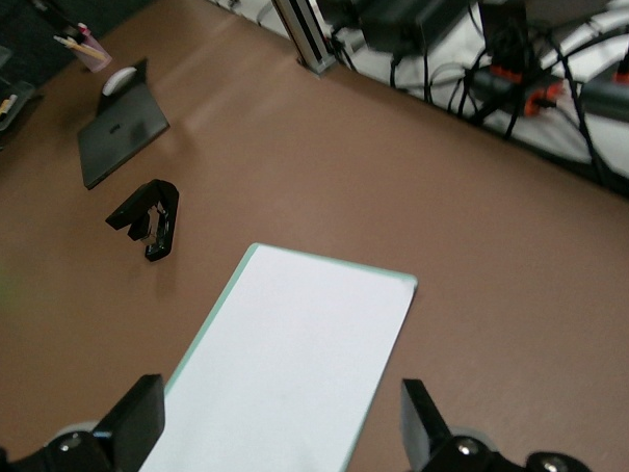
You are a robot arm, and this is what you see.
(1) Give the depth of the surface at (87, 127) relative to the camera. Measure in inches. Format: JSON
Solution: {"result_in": 40.1}
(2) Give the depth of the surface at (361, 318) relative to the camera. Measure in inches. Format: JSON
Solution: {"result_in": 14.9}
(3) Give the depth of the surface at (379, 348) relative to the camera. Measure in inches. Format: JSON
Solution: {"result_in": 13.9}
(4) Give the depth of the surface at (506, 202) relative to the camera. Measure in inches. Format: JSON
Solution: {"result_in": 15.3}
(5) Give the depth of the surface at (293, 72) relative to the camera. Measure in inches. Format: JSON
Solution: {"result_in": 28.8}
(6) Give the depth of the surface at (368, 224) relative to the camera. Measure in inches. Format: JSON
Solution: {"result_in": 17.5}
